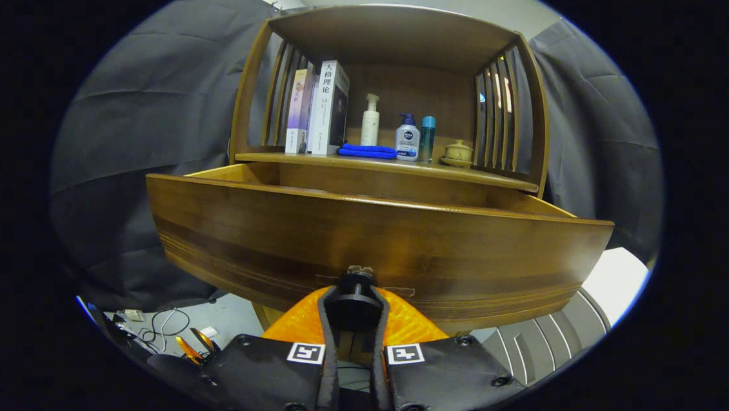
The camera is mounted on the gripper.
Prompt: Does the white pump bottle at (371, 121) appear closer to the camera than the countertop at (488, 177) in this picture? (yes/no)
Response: no

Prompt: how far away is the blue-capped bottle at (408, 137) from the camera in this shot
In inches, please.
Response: Roughly 19.5 inches.

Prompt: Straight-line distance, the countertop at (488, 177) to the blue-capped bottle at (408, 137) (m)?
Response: That's roughly 0.273 meters.

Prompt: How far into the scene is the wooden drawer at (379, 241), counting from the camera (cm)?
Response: Close to 14.4 centimeters.

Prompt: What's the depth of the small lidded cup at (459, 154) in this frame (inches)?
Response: It's roughly 19.5 inches from the lens.

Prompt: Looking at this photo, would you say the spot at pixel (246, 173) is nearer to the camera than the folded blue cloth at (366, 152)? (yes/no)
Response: yes

